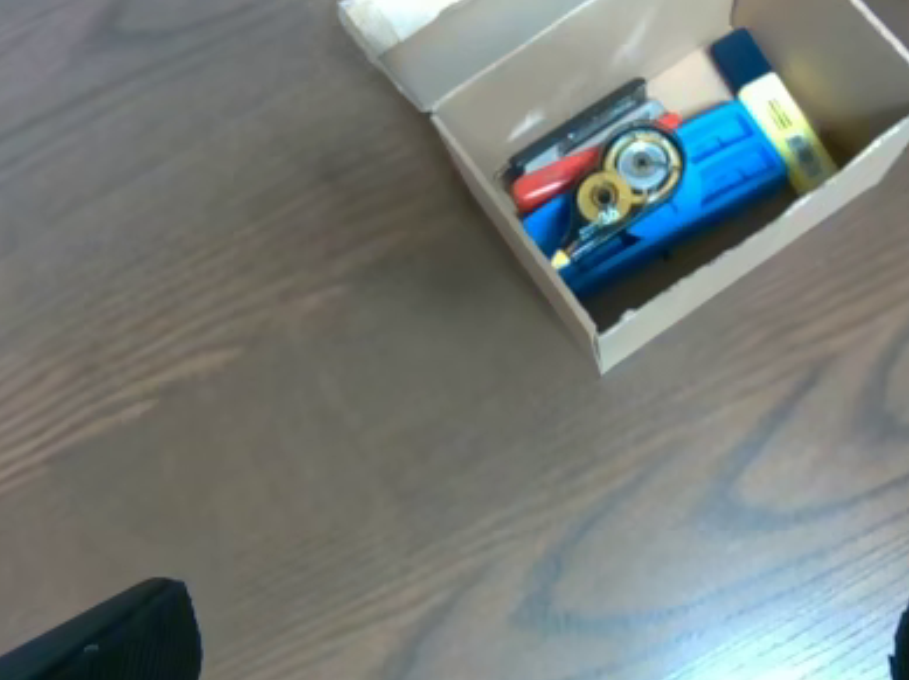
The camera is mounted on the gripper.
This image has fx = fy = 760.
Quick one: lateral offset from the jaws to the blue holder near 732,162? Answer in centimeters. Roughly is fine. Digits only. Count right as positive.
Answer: +11
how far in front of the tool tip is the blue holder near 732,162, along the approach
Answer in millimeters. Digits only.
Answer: 346
